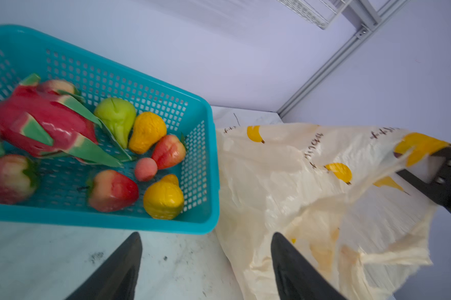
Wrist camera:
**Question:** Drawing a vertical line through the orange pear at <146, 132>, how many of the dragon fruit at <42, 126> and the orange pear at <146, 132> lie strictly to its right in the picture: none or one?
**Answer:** None

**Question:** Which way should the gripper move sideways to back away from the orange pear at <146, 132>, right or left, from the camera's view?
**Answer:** Right

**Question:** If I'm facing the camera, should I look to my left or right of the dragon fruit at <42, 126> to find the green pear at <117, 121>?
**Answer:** Left

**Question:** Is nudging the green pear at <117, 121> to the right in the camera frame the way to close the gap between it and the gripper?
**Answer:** Yes

